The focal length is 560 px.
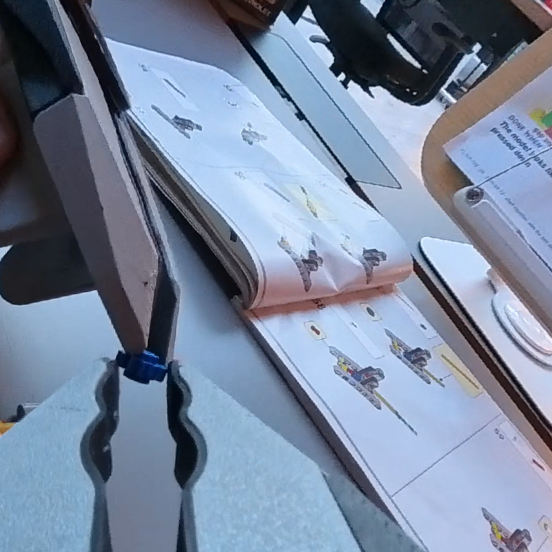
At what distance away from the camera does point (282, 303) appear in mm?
354

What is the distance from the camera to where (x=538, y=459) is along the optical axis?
1.411 feet

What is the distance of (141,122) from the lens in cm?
38.9

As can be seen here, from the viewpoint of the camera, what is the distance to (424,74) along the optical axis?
2631mm

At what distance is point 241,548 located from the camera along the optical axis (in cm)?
7.4

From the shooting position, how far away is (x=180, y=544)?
0.258 feet

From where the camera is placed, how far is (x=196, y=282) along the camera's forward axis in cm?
32.7

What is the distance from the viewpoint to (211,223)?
0.348m

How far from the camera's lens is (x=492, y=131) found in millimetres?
514
